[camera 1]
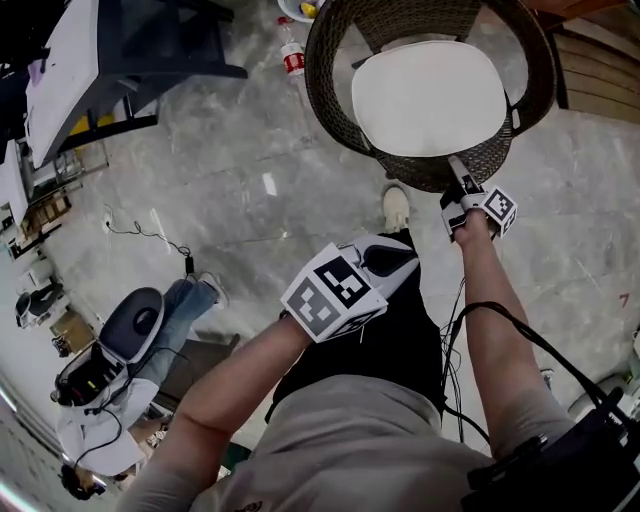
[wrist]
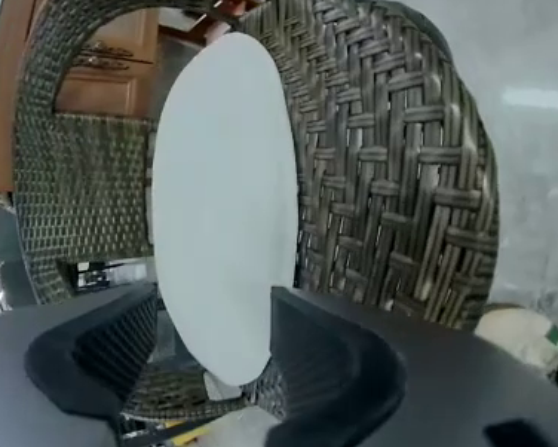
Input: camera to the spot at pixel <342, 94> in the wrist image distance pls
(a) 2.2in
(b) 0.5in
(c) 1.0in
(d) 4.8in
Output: (d)
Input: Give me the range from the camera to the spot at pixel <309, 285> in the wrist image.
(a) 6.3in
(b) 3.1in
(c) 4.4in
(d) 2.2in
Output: (a)
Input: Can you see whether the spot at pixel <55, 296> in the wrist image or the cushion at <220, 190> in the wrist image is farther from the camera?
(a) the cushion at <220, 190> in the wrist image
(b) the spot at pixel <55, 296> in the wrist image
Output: (b)
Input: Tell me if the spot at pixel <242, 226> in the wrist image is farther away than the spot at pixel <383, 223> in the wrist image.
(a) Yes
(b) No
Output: (a)
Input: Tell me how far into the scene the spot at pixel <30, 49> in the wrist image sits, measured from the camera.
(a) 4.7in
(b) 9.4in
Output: (a)
